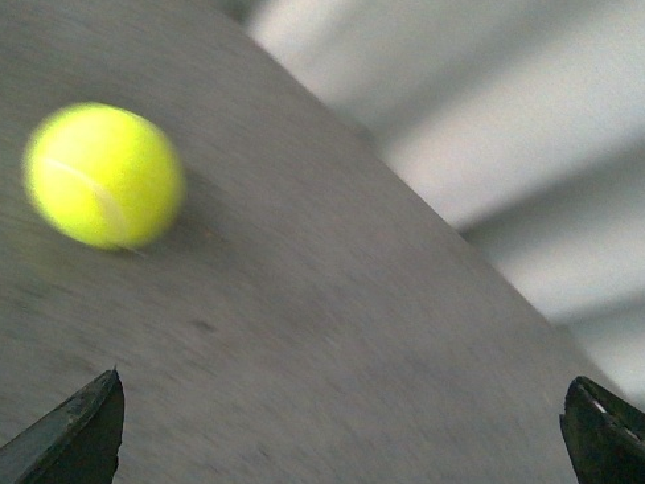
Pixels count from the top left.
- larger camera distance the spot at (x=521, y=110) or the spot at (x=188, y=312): the spot at (x=521, y=110)
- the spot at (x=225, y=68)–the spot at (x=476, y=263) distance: 295 mm
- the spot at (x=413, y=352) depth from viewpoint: 411 mm
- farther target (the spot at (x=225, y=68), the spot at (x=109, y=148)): the spot at (x=225, y=68)
